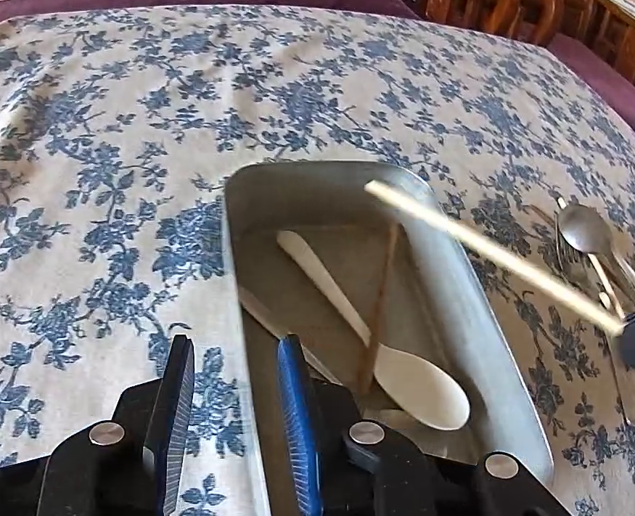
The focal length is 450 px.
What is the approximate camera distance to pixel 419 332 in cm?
25.5

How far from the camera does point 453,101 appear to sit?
0.464 meters

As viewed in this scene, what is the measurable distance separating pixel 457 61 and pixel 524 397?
1.666ft

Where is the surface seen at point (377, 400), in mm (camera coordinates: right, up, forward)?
(32, -71, 217)

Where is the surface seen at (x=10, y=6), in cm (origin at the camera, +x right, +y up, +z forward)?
(-74.9, 64.3, 79.6)

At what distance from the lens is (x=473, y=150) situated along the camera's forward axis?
400 millimetres

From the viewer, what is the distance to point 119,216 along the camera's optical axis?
0.271 metres

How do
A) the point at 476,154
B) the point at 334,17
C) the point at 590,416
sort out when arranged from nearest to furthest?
the point at 590,416
the point at 476,154
the point at 334,17

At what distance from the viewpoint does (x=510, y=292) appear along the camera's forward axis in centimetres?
29.2

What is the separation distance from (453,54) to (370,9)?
1.663 ft

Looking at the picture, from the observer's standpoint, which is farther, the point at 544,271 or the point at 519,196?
the point at 519,196

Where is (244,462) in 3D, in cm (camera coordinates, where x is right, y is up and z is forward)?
(-3.1, -9.5, 19.0)

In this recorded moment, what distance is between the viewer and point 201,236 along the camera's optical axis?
0.272m

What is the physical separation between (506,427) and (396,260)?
129 millimetres

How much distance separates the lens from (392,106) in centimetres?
42.6

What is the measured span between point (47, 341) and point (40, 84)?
29.8cm

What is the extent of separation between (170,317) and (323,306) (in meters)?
0.085

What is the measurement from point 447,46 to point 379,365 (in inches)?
21.05

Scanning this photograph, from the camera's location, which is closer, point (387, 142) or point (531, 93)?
point (387, 142)

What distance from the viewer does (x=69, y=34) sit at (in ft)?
1.435

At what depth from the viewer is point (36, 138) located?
1.020 feet

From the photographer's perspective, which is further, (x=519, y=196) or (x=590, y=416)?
(x=519, y=196)

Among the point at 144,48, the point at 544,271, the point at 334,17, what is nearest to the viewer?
the point at 544,271
